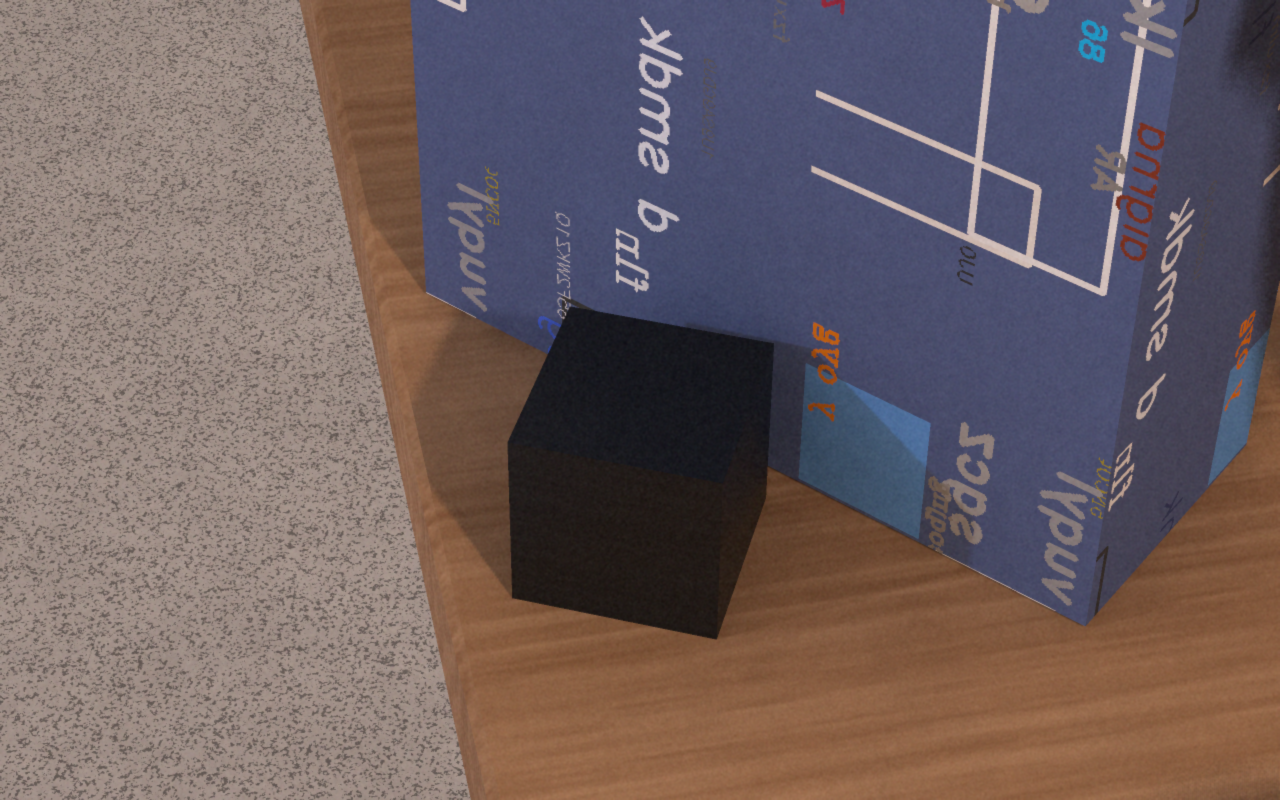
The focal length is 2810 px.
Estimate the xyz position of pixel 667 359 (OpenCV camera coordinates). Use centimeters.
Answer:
(0.5, -0.7, 51.1)

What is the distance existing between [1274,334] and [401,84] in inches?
8.04

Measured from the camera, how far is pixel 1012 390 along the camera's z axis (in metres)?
0.493

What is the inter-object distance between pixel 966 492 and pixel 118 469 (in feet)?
4.610

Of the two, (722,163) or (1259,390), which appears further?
(1259,390)

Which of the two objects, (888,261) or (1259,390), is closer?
(888,261)

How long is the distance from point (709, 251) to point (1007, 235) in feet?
0.227

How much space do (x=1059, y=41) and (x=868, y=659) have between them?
125 millimetres

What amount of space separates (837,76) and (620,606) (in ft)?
0.347

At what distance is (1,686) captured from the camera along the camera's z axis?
1.714m

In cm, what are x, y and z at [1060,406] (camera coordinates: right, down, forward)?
(7.3, 0.1, 48.7)

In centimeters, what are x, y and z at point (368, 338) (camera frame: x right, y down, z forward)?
(-18.9, -4.3, 196.2)

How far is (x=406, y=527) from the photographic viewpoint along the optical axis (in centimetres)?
182.1

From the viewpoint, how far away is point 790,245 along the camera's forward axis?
0.508 m

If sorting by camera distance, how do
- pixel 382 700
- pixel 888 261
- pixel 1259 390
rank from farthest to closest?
pixel 382 700 → pixel 1259 390 → pixel 888 261

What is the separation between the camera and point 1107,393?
479 mm

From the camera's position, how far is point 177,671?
1724 millimetres

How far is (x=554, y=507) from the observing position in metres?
0.501

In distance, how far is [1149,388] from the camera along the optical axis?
19.17 inches

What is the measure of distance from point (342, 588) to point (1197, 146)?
1.362 meters

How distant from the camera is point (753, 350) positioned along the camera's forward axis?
51.3cm

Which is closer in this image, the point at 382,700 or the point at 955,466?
the point at 955,466

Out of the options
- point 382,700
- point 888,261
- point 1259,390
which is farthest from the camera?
point 382,700
